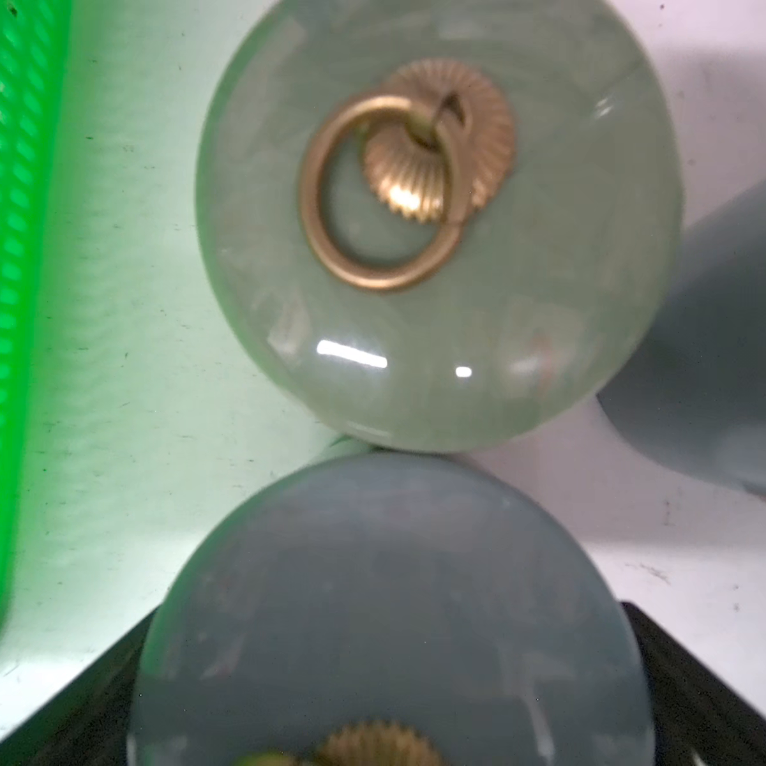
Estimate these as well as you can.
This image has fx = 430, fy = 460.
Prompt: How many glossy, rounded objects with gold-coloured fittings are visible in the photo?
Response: Two such objects are visible.

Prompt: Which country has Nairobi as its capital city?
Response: Kenya

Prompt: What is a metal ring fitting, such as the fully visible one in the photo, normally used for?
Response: It is normally used as a handle for pulling or lifting the item to which it is attached.

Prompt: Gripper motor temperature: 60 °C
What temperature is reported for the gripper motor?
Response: 60 °C

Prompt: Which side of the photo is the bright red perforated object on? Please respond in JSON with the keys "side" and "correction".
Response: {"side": "left", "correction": "The perforated object is bright green, not red."}

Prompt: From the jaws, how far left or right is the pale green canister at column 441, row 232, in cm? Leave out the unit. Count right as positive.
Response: 0.6

